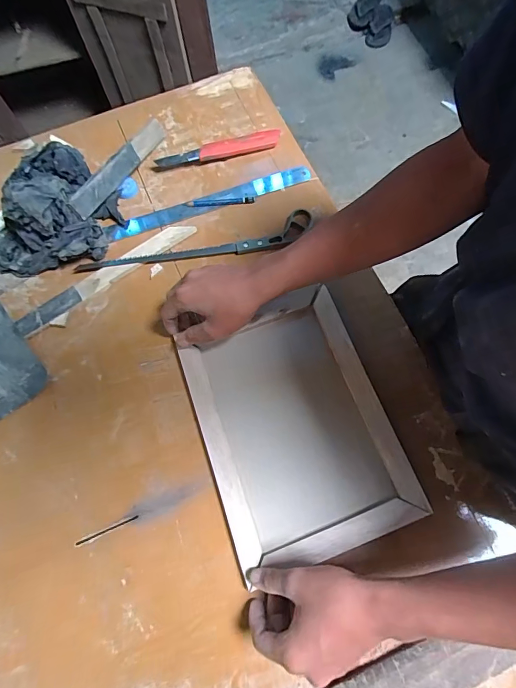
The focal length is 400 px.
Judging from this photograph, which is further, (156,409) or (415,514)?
(156,409)

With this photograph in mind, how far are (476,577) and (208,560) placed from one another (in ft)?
0.850

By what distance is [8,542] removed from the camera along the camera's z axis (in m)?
0.447

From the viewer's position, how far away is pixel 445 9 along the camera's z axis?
1.516m

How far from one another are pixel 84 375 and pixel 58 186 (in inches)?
9.72

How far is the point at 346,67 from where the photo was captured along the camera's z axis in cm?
174.6

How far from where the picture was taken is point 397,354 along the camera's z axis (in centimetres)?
49.3

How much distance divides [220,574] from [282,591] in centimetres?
8.6

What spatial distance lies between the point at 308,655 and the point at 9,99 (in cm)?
155.3

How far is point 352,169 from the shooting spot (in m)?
1.564

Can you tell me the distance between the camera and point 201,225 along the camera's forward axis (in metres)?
0.573

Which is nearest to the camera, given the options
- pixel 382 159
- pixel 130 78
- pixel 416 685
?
pixel 416 685

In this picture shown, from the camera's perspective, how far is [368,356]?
0.488 meters

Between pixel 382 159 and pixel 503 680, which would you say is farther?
pixel 382 159

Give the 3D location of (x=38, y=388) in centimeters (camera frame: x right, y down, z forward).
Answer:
(-26.8, 5.4, 50.2)

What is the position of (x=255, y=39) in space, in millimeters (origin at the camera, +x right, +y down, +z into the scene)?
(-8, -1401, 1794)

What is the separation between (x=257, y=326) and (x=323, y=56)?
1829 mm

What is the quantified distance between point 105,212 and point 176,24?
74.6 cm

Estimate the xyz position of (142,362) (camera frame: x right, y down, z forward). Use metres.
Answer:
(-0.145, 0.023, 0.509)

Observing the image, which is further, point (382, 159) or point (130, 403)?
point (382, 159)

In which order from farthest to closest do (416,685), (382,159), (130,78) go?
1. (382,159)
2. (130,78)
3. (416,685)

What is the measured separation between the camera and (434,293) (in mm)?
487

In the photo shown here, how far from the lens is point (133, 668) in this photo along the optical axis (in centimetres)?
40.4
